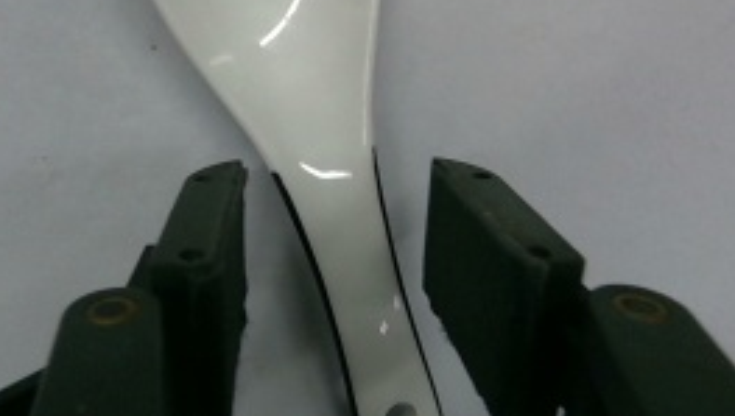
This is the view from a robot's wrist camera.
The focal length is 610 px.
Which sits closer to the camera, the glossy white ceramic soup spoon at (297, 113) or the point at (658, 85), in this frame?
The nearer one is the glossy white ceramic soup spoon at (297, 113).
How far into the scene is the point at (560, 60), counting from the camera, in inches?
I'd say 5.0 inches.
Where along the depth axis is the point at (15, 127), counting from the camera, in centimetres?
Approximately 10.4 centimetres.
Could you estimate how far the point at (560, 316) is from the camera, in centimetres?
About 7.5 centimetres from the camera.
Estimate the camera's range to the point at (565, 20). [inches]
It's roughly 5.0 inches from the lens.
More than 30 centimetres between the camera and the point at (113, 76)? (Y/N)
N
